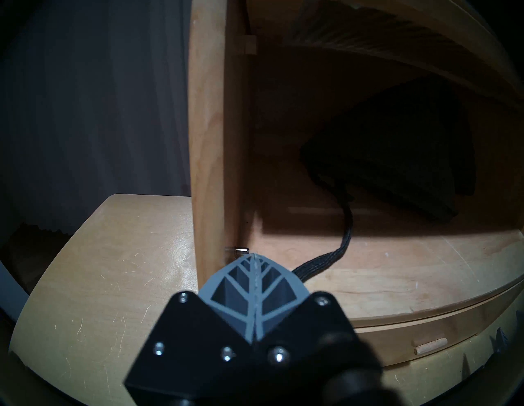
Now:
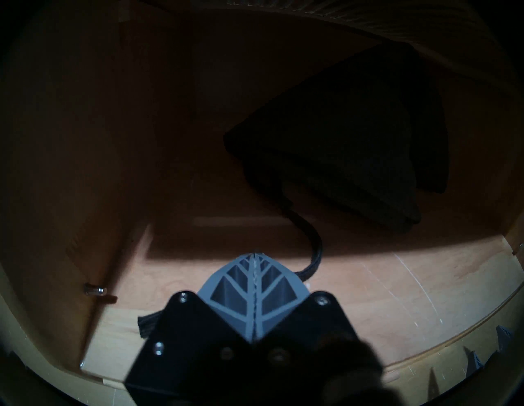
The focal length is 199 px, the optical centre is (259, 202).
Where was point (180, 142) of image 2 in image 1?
[252, 154]
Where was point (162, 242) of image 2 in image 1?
[269, 223]
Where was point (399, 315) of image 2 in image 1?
[450, 275]
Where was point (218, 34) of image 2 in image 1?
[278, 63]
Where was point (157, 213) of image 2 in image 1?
[258, 204]
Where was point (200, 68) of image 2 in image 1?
[261, 92]
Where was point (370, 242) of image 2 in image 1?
[423, 228]
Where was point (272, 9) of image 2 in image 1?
[336, 48]
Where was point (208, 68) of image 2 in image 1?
[268, 92]
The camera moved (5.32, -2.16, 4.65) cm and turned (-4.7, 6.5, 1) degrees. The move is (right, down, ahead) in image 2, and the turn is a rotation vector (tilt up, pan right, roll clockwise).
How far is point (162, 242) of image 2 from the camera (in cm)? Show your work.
Match in image 1: (269, 223)
Lens distortion: small
Without the rotation = (269, 223) rotated by (4.7, -6.5, -1) degrees = (247, 207)
Parallax in x = 247 - 162 = 85 px
Pixels from centre = 247 - 259 = -12 px
Depth = (focal length × move right - pixels from centre × move ahead) / parallax = (199 × 5.32 - (-12) × 4.65) / 85 = (1058.68 - (-55.8)) / 85 = 1114.48 / 85 = 13.1 cm
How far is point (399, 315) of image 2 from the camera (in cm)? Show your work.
Match in image 1: (450, 275)
Lens distortion: too large to triangulate
Depth ≈ 9.8 cm
